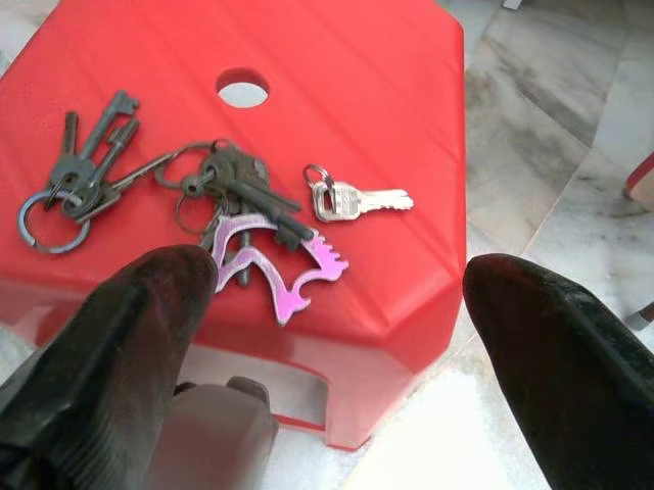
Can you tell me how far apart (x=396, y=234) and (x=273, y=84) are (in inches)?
4.36

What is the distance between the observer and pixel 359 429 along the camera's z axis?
344 millimetres

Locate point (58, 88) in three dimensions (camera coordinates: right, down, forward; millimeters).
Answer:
(-137, -80, 207)

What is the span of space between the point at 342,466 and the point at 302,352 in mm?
392

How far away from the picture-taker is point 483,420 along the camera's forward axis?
1.766 feet

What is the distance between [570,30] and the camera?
910mm

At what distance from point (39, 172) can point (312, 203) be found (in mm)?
125

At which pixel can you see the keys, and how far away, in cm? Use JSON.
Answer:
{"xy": [221, 194], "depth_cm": 17.8}

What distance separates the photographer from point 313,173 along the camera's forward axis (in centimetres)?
19.7

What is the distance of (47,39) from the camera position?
0.730 feet

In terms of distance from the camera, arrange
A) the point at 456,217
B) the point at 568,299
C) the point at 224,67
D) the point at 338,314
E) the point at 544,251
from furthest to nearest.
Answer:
the point at 544,251
the point at 224,67
the point at 456,217
the point at 338,314
the point at 568,299

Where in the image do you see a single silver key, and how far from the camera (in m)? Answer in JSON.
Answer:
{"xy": [358, 201], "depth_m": 0.187}

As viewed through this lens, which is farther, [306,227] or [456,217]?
[456,217]

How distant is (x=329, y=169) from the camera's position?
0.655 ft

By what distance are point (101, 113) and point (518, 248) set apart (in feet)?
2.06

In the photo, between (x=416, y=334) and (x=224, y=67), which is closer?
(x=416, y=334)

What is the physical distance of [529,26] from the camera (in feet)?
2.98

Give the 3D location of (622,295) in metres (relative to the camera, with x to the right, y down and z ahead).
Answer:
(0.469, 0.082, 0.636)

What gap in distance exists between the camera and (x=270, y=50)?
0.24 meters
